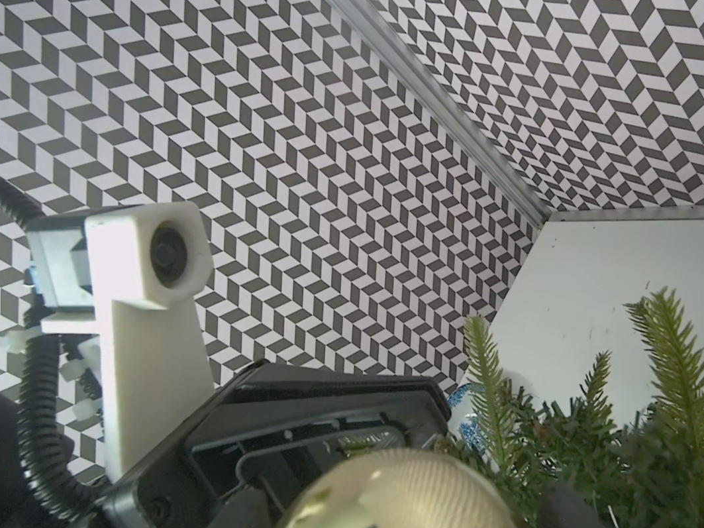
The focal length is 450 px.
Which is at a greater distance from the camera, point (420, 19) or point (413, 218)?

Point (413, 218).

farther from camera: point (40, 56) than point (585, 155)? Yes or no?

No.

how about point (514, 101), is it farther than 0.3m from the camera
Yes or no?

Yes.

Give the range difference of point (315, 202) relative to point (89, 114). (Unit: metres)

Around 0.13m.

